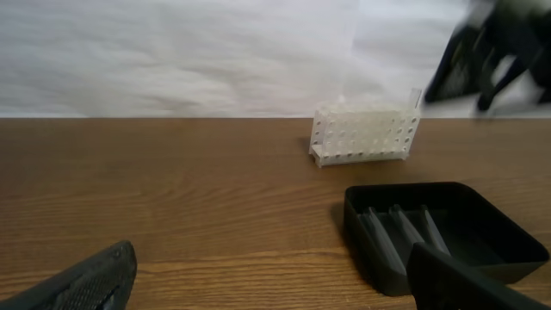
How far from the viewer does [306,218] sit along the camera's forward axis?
0.367 metres

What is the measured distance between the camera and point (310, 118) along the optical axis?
2.158ft

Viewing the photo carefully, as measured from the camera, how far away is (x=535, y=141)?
0.631m

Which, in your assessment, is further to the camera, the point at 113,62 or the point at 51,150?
the point at 113,62

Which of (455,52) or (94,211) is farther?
(94,211)

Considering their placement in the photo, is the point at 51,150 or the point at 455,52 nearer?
the point at 455,52

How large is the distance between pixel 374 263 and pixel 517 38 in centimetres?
25.1

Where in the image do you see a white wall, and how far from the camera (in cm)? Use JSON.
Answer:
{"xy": [172, 52], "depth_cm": 55.0}

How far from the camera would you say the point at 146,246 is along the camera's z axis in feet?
1.018

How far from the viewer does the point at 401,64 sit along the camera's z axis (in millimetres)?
628

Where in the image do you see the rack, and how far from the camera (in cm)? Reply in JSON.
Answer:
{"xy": [366, 133], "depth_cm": 47.2}

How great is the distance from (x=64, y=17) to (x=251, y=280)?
557 millimetres

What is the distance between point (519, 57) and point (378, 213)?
0.222 meters

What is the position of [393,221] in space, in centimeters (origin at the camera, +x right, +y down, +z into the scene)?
(15.9, 8.5, 36.1)

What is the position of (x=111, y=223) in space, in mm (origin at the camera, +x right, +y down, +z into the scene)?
(-193, 82, 336)

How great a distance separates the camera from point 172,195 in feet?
1.279

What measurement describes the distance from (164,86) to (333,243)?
0.461 m

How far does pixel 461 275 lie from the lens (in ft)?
0.233

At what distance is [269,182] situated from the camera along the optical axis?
0.428 meters
